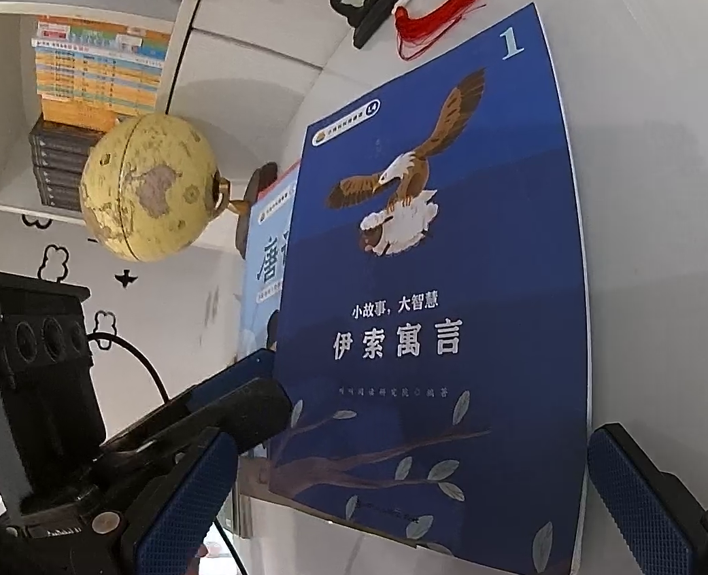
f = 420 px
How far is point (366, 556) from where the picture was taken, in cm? The depth is 19.1 cm.
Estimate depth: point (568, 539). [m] Its depth is about 0.091 m.
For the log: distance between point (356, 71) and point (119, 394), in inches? That's roughly 66.5 in.
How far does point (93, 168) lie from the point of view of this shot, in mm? Close to 411 mm.
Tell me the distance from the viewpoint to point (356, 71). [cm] It's about 34.8 cm away.
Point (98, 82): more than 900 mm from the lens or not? No.
